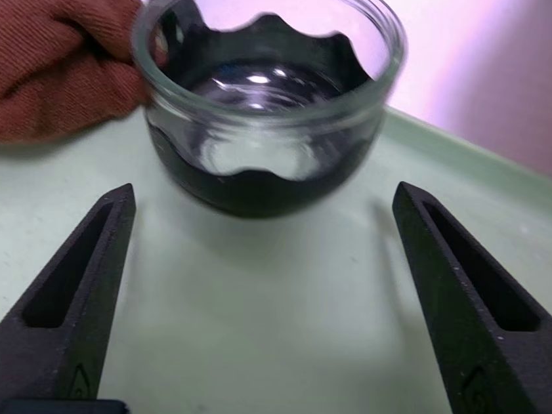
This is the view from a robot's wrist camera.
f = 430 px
How far away does the spot at pixel (463, 374) sit from the point where this was shot? Use centimetres. Roughly is fine. Reply in plain English.
It's 8 centimeters away.

Which object lies further away from the lens, the spot at pixel (459, 395) or the spot at pixel (159, 266)? Reply in plain English.
The spot at pixel (159, 266) is more distant.

Compared with the spot at pixel (373, 358), is the spot at pixel (134, 119) closer to the camera? Write 1 for yes and 0 for no.
0

I want to know how far the spot at pixel (234, 376) is from the camera. Use centimetres. Roughly is fine. Reply in plain English.
About 11 centimeters.

The spot at pixel (459, 395) is how far from the spot at pixel (389, 314)? Use centimetres. Roughly is fine. Reply in plain English.
Estimated: 4 centimeters.

Please tell me the depth of the spot at pixel (389, 314) as seen from the camera. Use centimetres. Roughly is fine. Reply in plain English.
It's roughly 13 centimeters from the lens.

